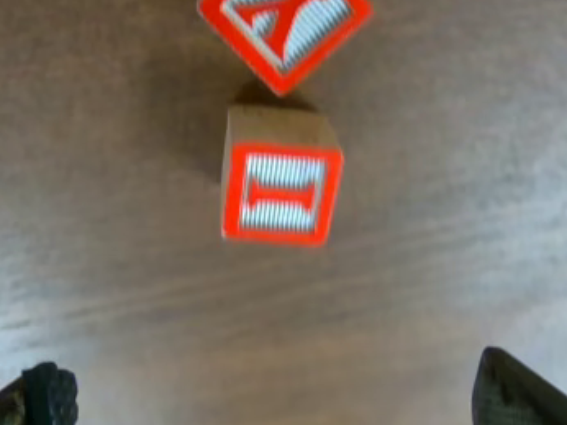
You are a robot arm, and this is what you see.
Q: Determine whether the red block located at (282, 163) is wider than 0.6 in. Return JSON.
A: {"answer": true}
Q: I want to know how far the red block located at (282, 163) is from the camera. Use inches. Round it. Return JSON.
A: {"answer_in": 6}
